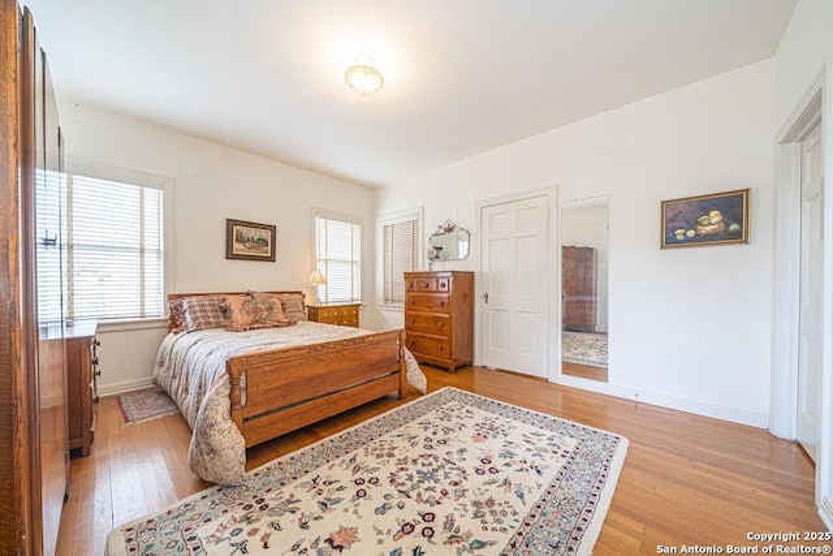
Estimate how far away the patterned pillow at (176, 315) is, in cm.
334.6
